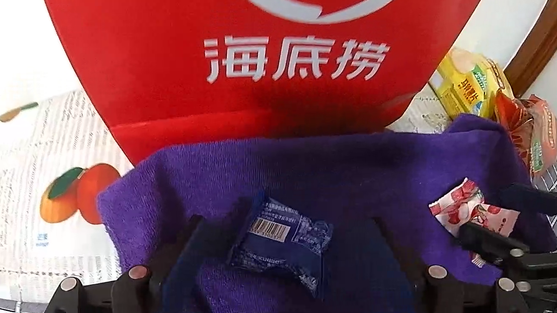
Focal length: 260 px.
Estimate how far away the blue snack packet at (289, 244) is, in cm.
15.0
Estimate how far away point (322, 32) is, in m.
0.110
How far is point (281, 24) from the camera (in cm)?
10.2
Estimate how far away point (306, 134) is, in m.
0.185
